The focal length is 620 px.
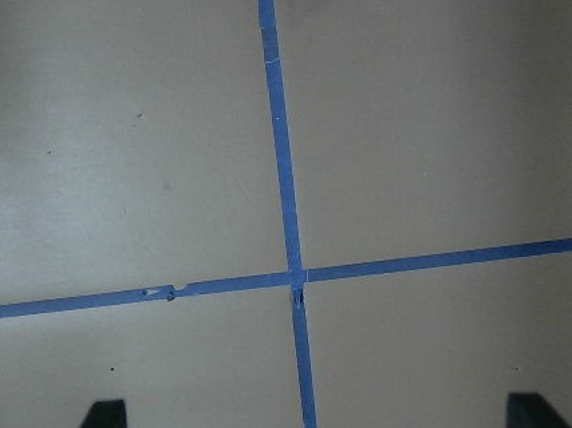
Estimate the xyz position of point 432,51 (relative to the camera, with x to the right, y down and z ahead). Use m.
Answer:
(0.097, -0.108, 0.413)

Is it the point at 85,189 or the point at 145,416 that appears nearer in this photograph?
the point at 85,189

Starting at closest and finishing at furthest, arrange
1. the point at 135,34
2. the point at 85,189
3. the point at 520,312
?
1. the point at 135,34
2. the point at 85,189
3. the point at 520,312

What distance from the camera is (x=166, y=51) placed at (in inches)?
15.93

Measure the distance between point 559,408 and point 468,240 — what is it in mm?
162

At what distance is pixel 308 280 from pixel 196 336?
9.4cm

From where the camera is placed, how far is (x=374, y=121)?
42.5 centimetres

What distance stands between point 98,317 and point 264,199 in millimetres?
151

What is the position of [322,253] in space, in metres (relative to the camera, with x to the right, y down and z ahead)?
(0.026, 0.028, 0.452)

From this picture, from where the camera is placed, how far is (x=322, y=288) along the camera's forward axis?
46.0 centimetres

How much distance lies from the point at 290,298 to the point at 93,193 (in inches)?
6.31

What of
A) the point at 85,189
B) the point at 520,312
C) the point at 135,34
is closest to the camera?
the point at 135,34

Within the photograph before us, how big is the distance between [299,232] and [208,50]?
141 mm

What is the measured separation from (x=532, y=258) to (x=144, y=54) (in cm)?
31.1

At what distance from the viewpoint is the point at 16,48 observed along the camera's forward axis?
15.73 inches

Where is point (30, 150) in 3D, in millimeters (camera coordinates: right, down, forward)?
(-175, -43, 419)

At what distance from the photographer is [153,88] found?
0.412 metres

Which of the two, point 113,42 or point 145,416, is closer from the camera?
point 113,42

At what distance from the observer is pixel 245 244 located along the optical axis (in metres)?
0.447

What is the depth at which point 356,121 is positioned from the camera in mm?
424

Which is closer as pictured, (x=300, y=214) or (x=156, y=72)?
(x=156, y=72)

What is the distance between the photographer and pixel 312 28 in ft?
1.329

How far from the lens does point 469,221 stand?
45.0 cm
